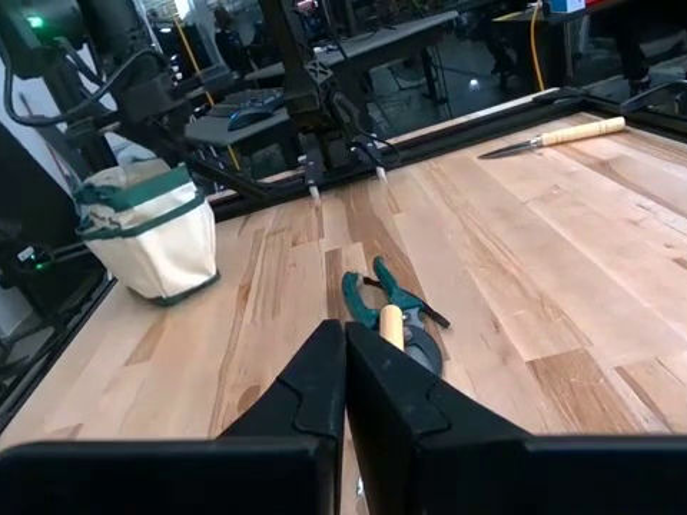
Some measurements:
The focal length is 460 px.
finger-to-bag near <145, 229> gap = 16.7 in
